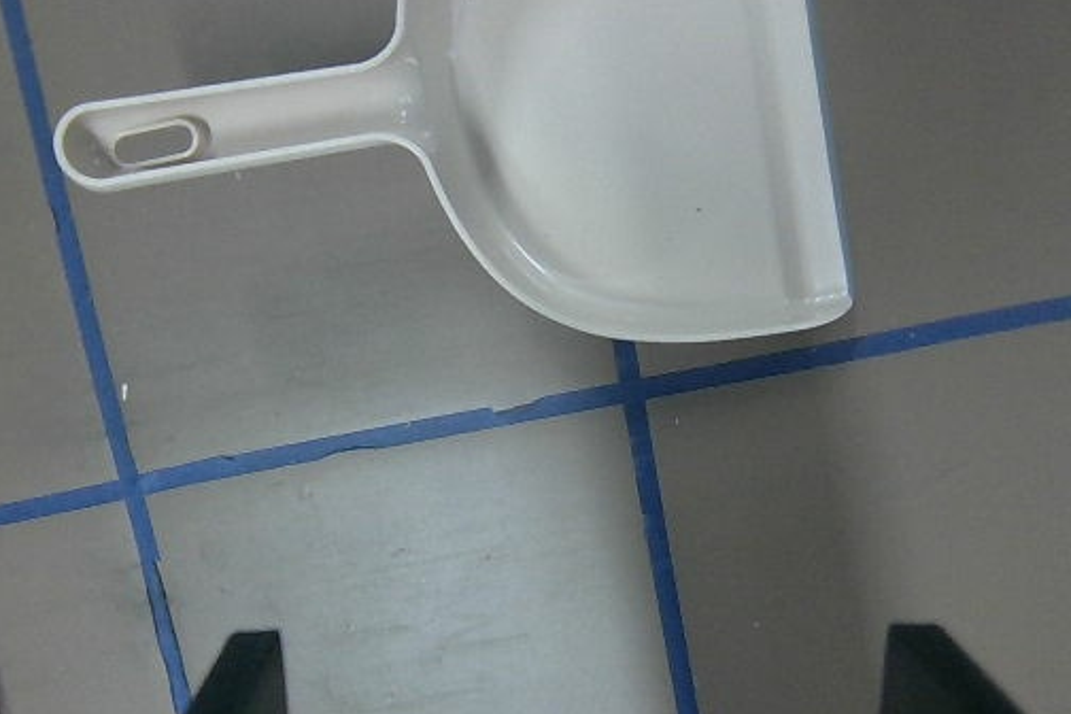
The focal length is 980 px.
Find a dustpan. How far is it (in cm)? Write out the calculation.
Location: (642, 134)
Endpoints: (56, 131), (827, 131)
Size in pixels = 827 - 56 = 771 px
True size ≈ 30.6 cm
Distance = focal length × true size / size in pixels = 980 × 30.6 / 771 = 38.9 cm
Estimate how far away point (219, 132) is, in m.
0.39
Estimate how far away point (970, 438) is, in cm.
43.1
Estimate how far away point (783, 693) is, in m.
0.44
